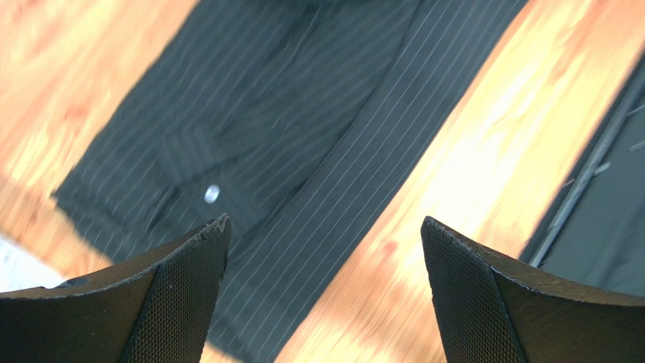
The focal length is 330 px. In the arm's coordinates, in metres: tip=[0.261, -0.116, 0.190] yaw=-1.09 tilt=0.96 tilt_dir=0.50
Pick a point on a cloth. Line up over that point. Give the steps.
Cloth: pixel (276, 122)
Spot straight below the gripper: (330, 218)
Offset right in the picture ≈ -0.054 m
Offset up in the picture ≈ 0.095 m
Picture right, in the arm's axes = (cos(yaw), sin(yaw)) = (cos(-1.09), sin(-1.09)) = (0.462, -0.887)
Picture up, in the arm's axes = (-sin(yaw), cos(yaw)) = (0.887, 0.462)
Move = offset right * picture right + offset up * picture up = -0.054 * (0.462, -0.887) + 0.095 * (0.887, 0.462) = (0.059, 0.092) m
Goal = tip + move = (0.261, -0.116) + (0.059, 0.092) = (0.320, -0.024) m
Length of the move = sqrt(0.059^2 + 0.092^2) = 0.109 m
Lined up before moving (within 0.02 m)? 0.109 >= 0.02, so no
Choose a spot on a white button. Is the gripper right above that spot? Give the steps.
White button: pixel (211, 194)
Spot straight below the gripper: (330, 218)
Offset right in the picture ≈ -0.116 m
Offset up in the picture ≈ 0.022 m
Picture right, in the arm's axes = (cos(yaw), sin(yaw)) = (cos(-1.09), sin(-1.09)) = (0.462, -0.887)
Picture up, in the arm's axes = (-sin(yaw), cos(yaw)) = (0.887, 0.462)
Move = offset right * picture right + offset up * picture up = -0.116 * (0.462, -0.887) + 0.022 * (0.887, 0.462) = (-0.034, 0.113) m
Goal = tip + move = (0.261, -0.116) + (-0.034, 0.113) = (0.227, -0.003) m
Length of the move = sqrt((-0.034)^2 + 0.113^2) = 0.118 m
Lined up (within 0.02 m)? 0.118 >= 0.02, so no
